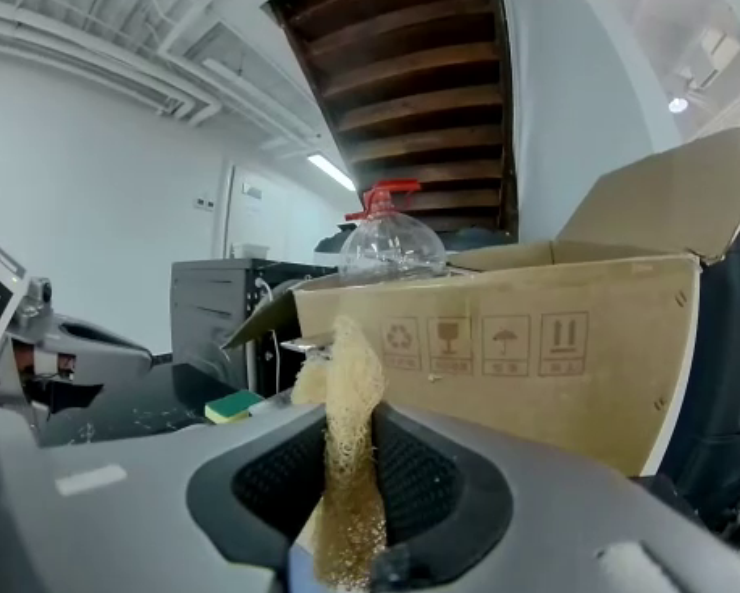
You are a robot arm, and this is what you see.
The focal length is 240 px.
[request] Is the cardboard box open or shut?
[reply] The cardboard box is open, with its flaps spread out.
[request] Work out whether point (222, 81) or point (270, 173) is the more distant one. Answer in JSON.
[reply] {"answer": "point (270, 173)"}
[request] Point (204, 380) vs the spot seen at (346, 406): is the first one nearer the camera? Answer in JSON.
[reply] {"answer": false}
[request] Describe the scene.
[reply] A gripper holds a tan, fibrous piece of material in an indoor space with white walls and exposed ceiling pipes. Behind it are a cardboard box with printed symbols, a clear bottle with a red top, and a dark grey appliance-like cabinet. The underside of a wooden staircase rises above them.
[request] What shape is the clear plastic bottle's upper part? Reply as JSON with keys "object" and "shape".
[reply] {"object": "clear plastic bottle", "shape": "rounded dome"}
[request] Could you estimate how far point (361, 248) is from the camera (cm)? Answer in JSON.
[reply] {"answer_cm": 48}
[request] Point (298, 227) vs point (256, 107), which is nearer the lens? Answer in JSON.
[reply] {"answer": "point (256, 107)"}
